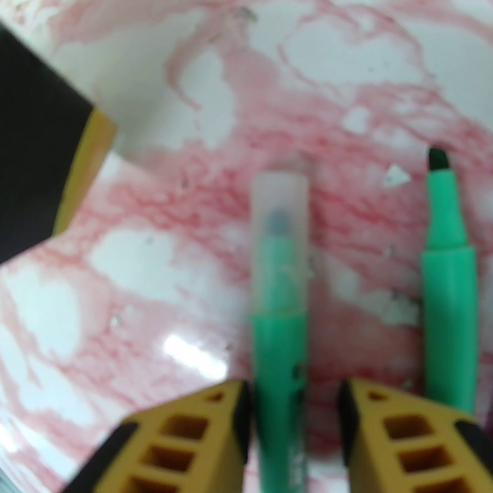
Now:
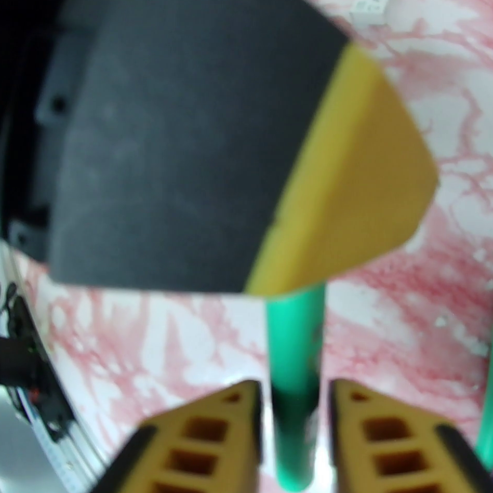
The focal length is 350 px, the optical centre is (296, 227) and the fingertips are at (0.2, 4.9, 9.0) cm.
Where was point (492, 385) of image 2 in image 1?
[437, 373]
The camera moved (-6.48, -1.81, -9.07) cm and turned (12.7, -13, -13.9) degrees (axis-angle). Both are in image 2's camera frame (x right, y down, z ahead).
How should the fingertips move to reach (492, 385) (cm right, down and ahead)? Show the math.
In image 1: (437, 373)
Lens distortion: too large to triangulate
Depth ≈ 14.9 cm
Right of the camera ≈ 10.6 cm
Down from the camera ≈ 8.5 cm
Offset = (right, down, depth) - fingertips = (10.6, 8.5, 14.9) - (0.2, 4.9, 9.0) = (10.4, 3.6, 5.9) cm
Between the fingers? no
